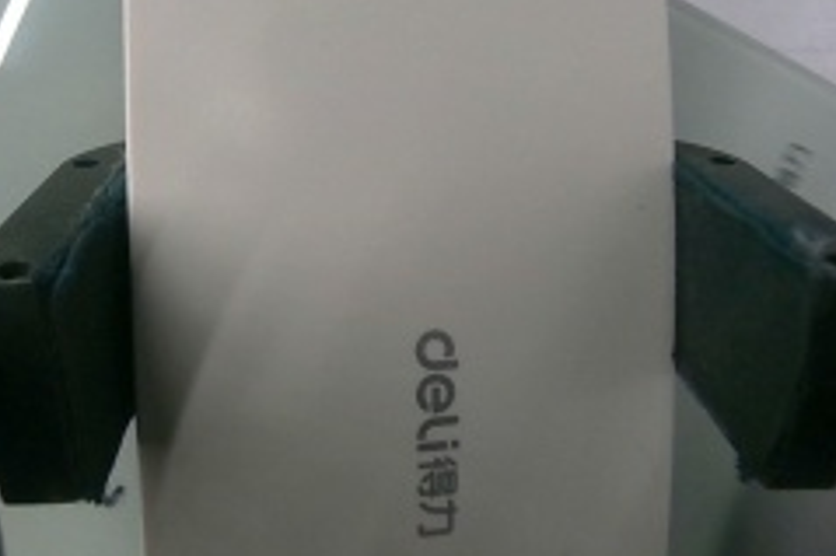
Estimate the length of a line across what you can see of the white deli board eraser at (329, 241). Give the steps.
True size ≈ 6.1 cm
Edges: (134, 241), (673, 241)
Size in the image = 673 - 134 = 539 px
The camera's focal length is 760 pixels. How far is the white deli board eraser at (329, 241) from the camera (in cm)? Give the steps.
Depth = focal length * true size / size in the image = 760 * 6.1 / 539 = 8.6 cm
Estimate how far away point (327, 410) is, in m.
0.09
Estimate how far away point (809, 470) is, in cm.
7.1
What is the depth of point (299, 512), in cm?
8.6
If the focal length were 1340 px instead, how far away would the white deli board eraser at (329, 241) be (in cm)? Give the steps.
Depth = focal length * true size / size in the image = 1340 * 6.1 / 539 = 15.2 cm
